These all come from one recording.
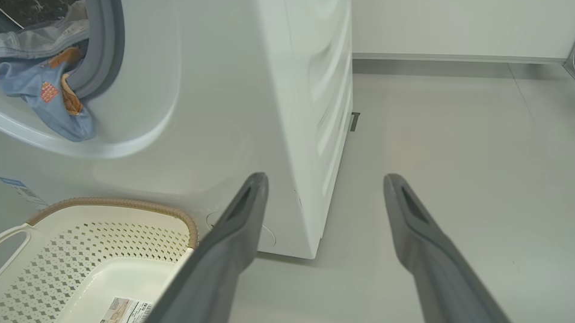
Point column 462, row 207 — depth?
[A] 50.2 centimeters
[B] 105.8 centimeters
A
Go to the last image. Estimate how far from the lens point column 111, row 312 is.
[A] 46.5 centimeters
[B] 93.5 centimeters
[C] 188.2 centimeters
A
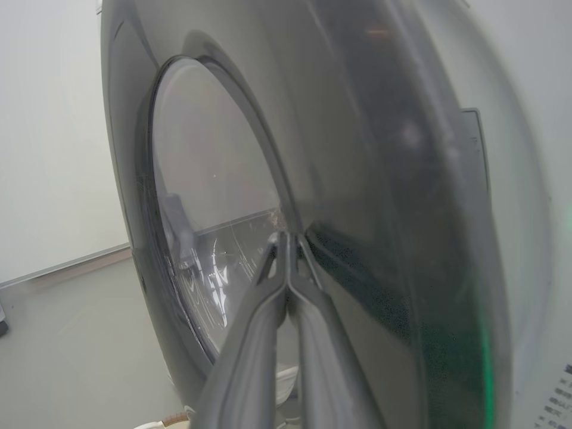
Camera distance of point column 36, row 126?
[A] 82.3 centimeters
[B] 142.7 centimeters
A
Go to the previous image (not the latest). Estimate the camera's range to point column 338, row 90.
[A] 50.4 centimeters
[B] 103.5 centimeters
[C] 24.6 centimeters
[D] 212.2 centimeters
A
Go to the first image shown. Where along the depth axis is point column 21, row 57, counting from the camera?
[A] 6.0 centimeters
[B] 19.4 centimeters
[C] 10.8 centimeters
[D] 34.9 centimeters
D
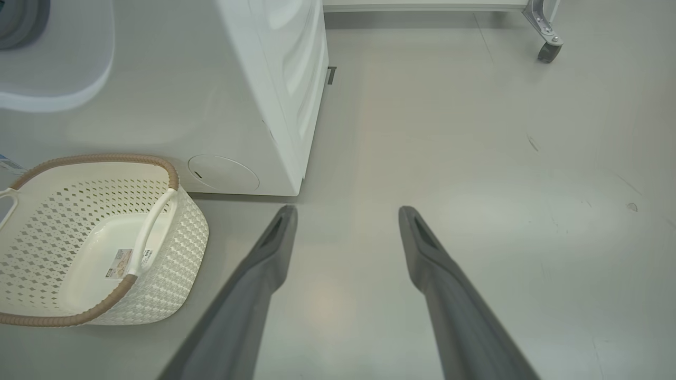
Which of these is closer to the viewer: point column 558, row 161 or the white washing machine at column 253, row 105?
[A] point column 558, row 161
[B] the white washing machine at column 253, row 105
B
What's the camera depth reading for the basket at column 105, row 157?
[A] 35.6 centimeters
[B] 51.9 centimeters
A
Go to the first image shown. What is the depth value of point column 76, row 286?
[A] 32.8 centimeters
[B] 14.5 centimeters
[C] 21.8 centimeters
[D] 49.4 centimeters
D
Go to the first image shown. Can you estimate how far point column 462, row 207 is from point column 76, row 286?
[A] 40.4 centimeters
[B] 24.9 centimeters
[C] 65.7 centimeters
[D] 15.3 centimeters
C
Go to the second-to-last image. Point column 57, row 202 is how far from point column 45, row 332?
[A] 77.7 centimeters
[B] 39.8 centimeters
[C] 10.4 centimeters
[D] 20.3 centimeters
B
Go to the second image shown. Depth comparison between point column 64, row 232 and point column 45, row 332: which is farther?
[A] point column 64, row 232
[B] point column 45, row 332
A
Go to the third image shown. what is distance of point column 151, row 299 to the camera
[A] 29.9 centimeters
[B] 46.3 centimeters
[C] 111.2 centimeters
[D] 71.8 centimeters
A
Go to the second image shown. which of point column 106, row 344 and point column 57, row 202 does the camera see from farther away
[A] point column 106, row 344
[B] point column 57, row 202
B
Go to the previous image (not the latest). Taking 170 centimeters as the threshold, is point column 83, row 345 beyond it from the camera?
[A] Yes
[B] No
B
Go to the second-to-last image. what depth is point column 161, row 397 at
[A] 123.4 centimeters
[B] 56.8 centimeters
B
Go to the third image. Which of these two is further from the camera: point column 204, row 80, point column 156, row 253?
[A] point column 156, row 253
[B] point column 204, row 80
A
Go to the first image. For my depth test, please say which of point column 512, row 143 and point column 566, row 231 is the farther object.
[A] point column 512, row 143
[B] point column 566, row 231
A
